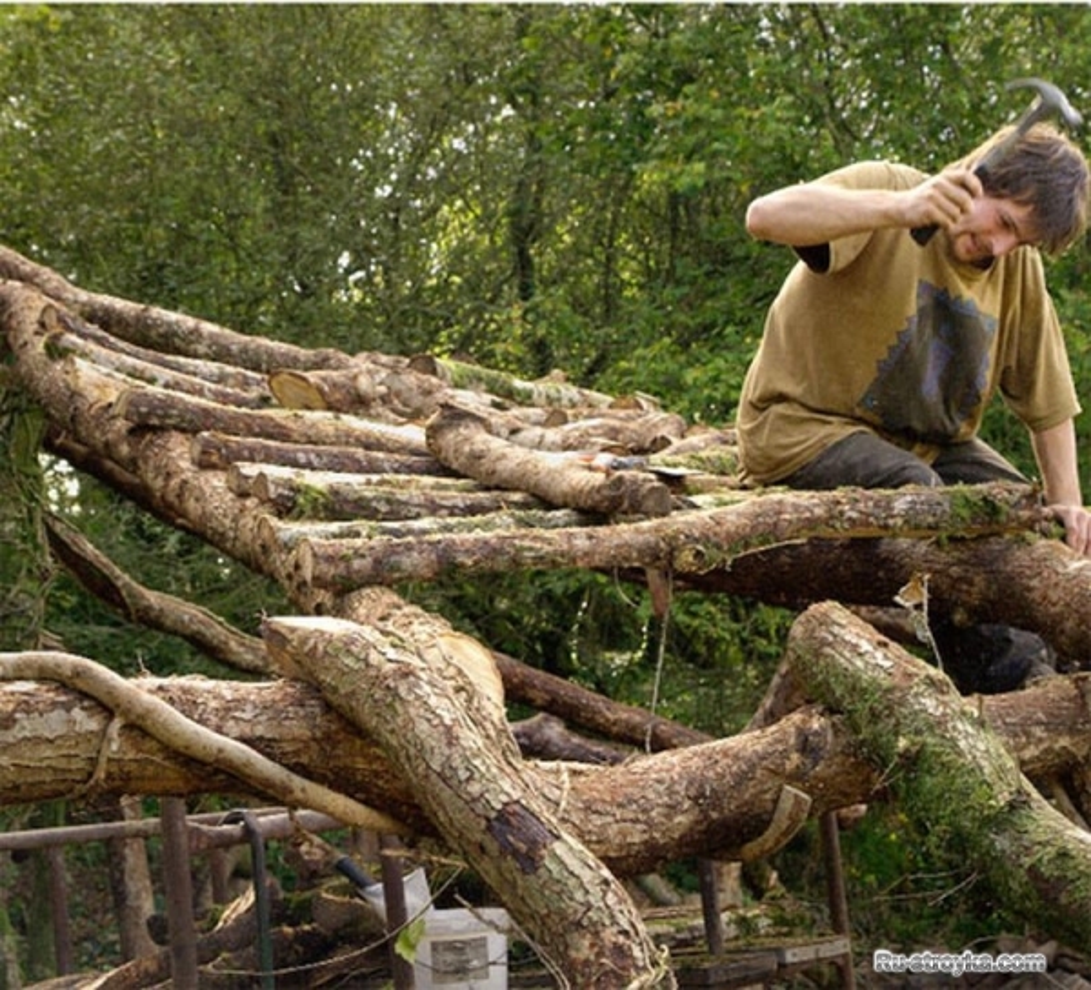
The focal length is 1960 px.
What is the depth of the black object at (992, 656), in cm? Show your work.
Opposite edges: (937, 653), (1056, 666)
Actual span ≈ 32.0 cm
Span in pixels = √((1056 - 937)² + (666 - 653)²) = 120 px
Depth = focal length · actual span / span in pixels = 1960 · 32.0 / 120 = 522.7 cm
